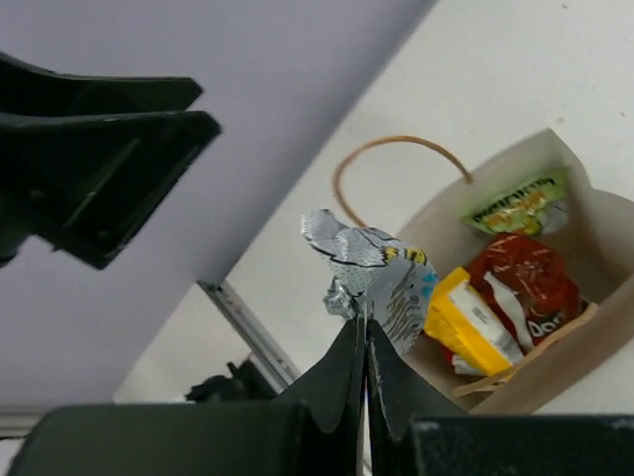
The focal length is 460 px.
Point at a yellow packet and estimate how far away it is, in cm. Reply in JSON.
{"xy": [460, 321], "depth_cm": 37.4}
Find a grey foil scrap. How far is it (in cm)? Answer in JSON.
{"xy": [383, 276], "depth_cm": 15.3}
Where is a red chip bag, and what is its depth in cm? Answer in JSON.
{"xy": [519, 276], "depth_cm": 35.1}
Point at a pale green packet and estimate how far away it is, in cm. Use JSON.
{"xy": [533, 209], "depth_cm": 36.5}
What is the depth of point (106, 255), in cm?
20.0
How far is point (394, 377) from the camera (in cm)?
9.2
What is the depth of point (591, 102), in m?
0.578
